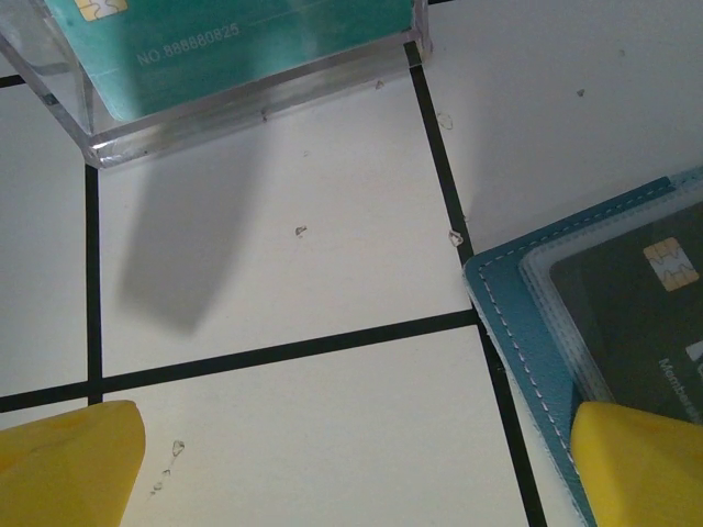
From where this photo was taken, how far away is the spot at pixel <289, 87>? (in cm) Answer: 12 centimeters
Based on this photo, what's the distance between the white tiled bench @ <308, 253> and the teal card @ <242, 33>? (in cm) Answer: 6 centimeters
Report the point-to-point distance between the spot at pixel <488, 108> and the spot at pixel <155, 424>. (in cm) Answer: 12 centimeters
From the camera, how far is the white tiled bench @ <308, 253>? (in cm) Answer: 12 centimeters
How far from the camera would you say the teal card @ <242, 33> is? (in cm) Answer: 11 centimeters
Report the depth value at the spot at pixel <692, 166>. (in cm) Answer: 12 centimeters
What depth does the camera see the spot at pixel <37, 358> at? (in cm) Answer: 11 centimeters
